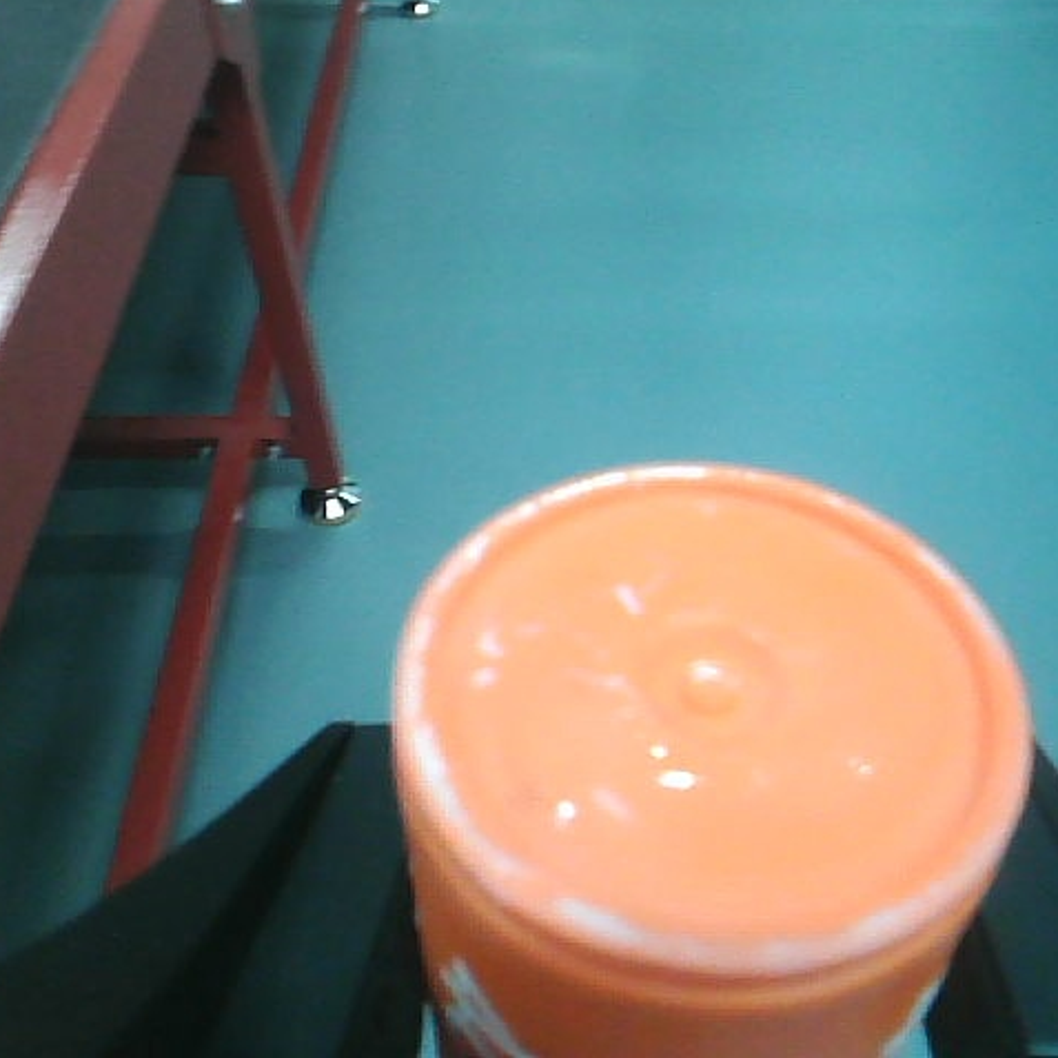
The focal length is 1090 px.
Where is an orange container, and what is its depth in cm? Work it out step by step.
Location: (713, 726)
Edges: (398, 761), (1028, 761)
Apparent size = 1028 - 398 = 630 px
Real size ≈ 5.5 cm
Depth = focal length · real size / apparent size = 1090 · 5.5 / 630 = 9.5 cm
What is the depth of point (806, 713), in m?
0.100
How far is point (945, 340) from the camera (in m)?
1.713
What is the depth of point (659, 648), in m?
0.102
